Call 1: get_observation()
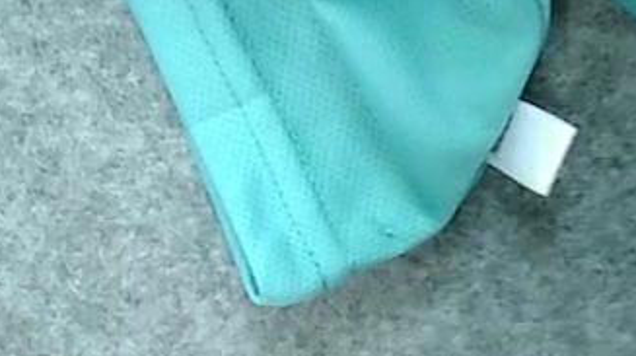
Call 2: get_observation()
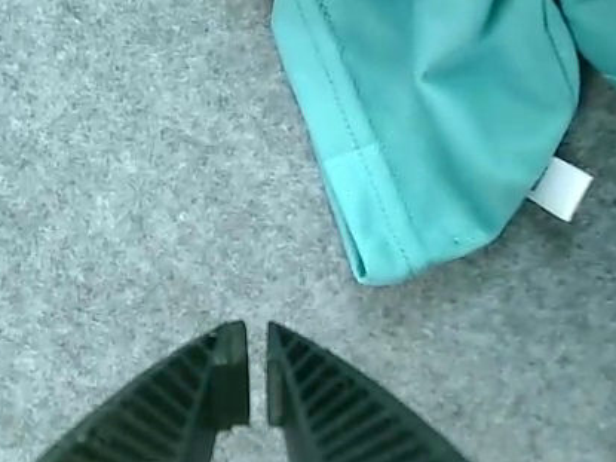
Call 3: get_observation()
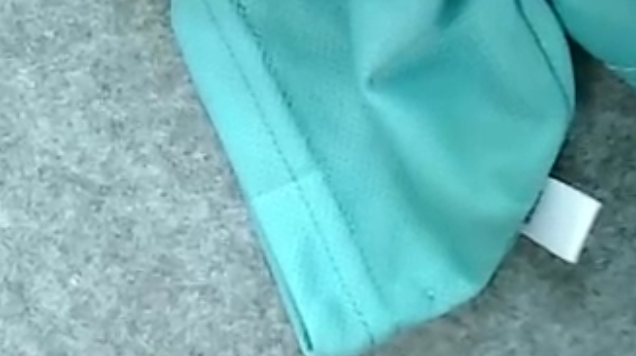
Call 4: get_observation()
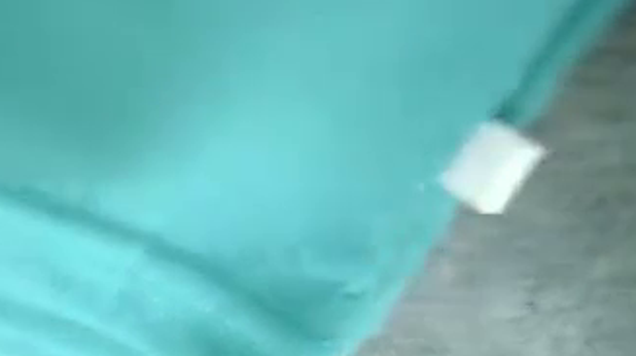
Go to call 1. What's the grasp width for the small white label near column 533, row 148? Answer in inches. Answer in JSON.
{"answer_in": 0.5}
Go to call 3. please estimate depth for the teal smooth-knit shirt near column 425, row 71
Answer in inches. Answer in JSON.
{"answer_in": 7.0}
